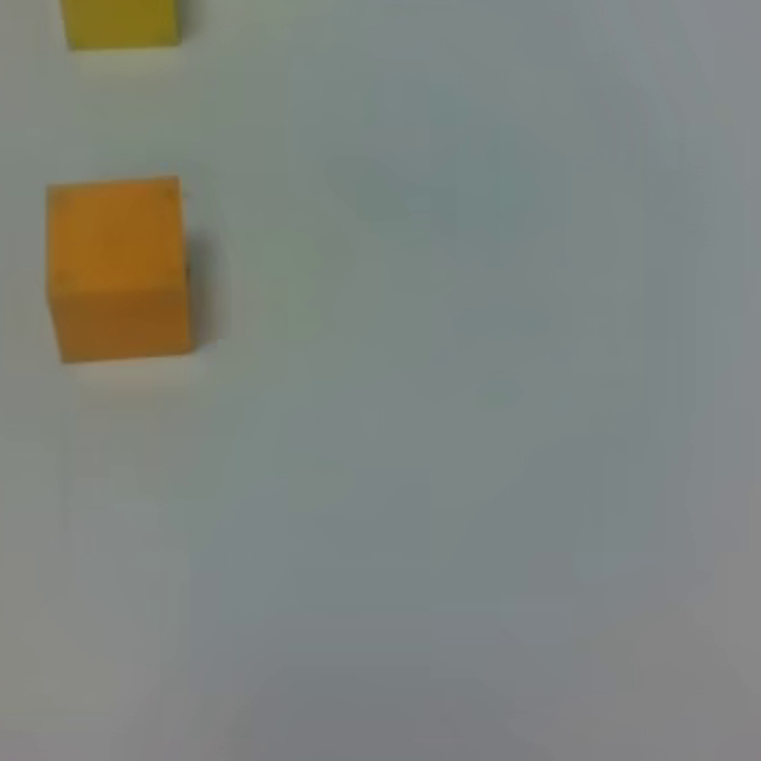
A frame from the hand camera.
(1) Camera's-eye view: which sideways move, right or left, would carry the gripper clear of the orange cube at (118, 278)?
A) left B) right
Solution: B) right
(2) To approach the orange cube at (118, 278) from its side facing away from the gripper, should you come in from the right or left, in the camera's view?
A) right B) left
Solution: B) left
